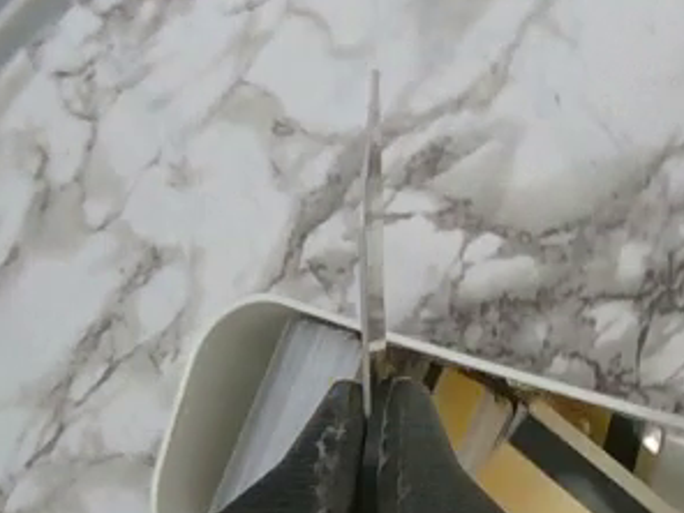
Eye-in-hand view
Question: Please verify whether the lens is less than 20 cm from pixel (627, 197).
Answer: no

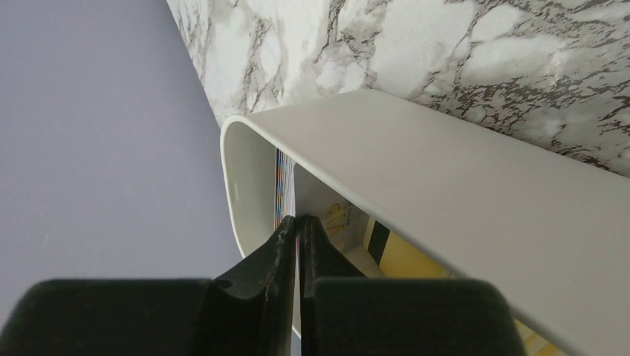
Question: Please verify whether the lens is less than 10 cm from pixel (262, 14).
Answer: no

